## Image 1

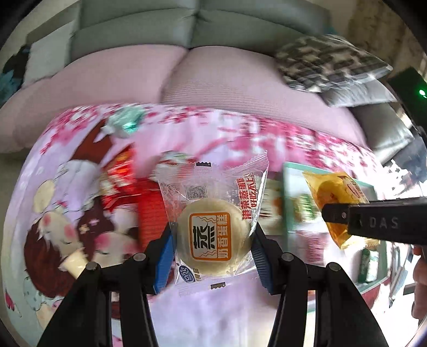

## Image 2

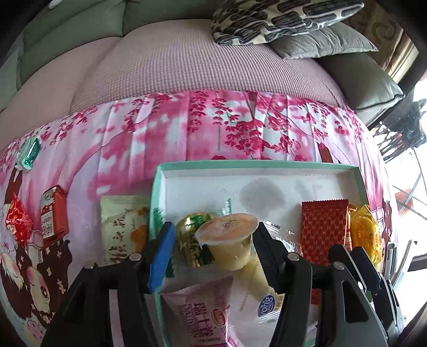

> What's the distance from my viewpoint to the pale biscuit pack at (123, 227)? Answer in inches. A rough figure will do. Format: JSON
{"estimate_in": 5}
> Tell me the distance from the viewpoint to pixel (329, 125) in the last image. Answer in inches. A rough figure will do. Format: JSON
{"estimate_in": 10}
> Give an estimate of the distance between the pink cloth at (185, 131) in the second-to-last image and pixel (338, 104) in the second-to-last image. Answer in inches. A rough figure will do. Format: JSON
{"estimate_in": 21}
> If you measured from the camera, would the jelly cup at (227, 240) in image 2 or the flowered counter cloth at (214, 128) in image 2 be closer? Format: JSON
{"estimate": "jelly cup"}
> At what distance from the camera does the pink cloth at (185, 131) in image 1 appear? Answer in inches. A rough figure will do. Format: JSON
{"estimate_in": 12}
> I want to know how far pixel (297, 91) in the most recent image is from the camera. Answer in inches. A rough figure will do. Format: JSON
{"estimate_in": 11}
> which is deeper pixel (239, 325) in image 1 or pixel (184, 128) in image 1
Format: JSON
{"estimate": "pixel (184, 128) in image 1"}
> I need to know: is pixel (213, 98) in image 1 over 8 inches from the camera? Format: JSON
{"estimate": true}
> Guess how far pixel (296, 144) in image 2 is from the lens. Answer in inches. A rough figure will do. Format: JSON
{"estimate_in": 8}
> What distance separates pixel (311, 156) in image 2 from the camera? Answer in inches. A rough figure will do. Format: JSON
{"estimate_in": 8}
